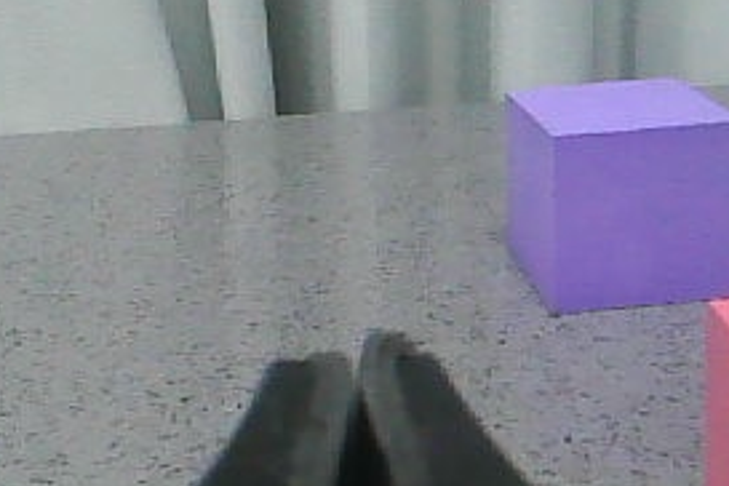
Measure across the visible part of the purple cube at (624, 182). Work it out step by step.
Real span ≈ 7.9 cm
Edges: (624, 81), (624, 305)
Apparent span = 305 - 81 = 224 px
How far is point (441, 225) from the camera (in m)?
0.50
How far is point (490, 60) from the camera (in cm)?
69.0
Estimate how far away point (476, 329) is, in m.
0.41
